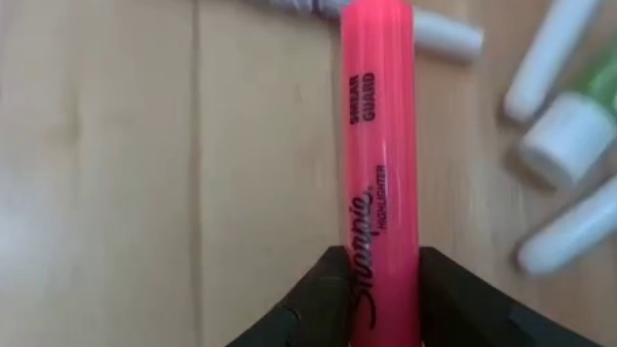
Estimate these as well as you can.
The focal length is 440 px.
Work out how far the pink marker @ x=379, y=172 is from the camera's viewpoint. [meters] 0.095 meters
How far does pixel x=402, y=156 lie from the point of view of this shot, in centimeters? 9.6 centimeters
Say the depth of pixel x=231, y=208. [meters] 0.138 meters
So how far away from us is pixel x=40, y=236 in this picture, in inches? 5.9 inches
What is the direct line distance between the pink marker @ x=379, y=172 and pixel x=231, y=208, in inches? 2.3 inches
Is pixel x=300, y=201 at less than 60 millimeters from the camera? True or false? False
